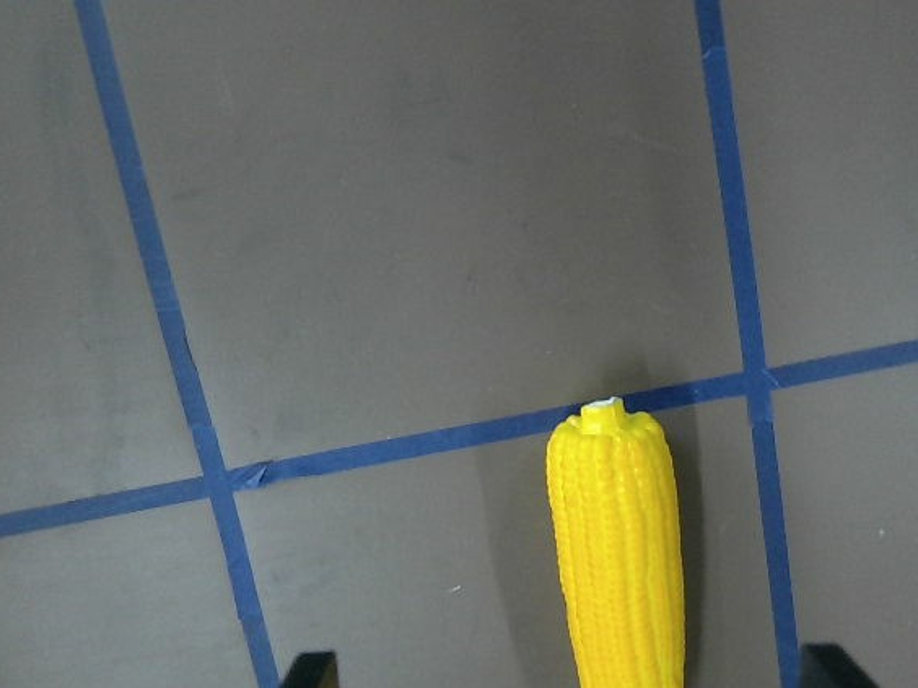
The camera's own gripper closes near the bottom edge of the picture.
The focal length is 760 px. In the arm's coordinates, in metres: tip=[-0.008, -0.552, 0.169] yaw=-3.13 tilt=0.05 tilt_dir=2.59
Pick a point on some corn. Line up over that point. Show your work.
Corn: pixel (611, 472)
Going straight down, the gripper lands at: (521, 473)
Offset right in the picture ≈ 0.032 m
Offset up in the picture ≈ 0.010 m
Picture right, in the arm's axes = (cos(yaw), sin(yaw)) = (cos(-3.13), sin(-3.13)) = (-1.000, -0.012)
Picture up, in the arm's axes = (-sin(yaw), cos(yaw)) = (0.012, -1.000)
Move = offset right × picture right + offset up × picture up = 0.032 × (-1.000, -0.012) + 0.010 × (0.012, -1.000) = (-0.032, -0.010) m
Goal = tip + move = (-0.008, -0.552) + (-0.032, -0.010) = (-0.040, -0.562) m
Distance to move = √((-0.032)² + (-0.010)²) = 0.034 m
Lined up to begin with (within 0.02 m)? 0.034 ≥ 0.02, so no
